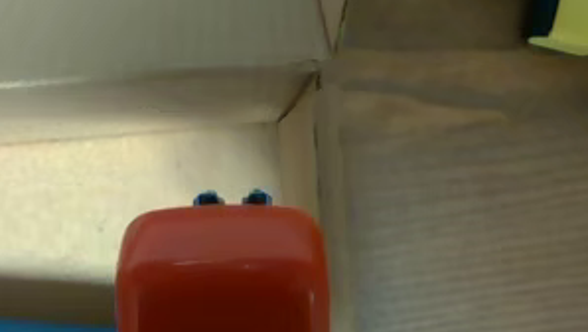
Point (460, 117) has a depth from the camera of 9.0 inches.
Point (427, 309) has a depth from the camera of 8.9 inches.
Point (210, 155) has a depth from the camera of 8.7 inches.
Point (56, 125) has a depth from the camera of 7.0 inches.
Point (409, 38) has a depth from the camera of 8.9 inches.
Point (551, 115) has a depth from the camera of 9.1 inches.
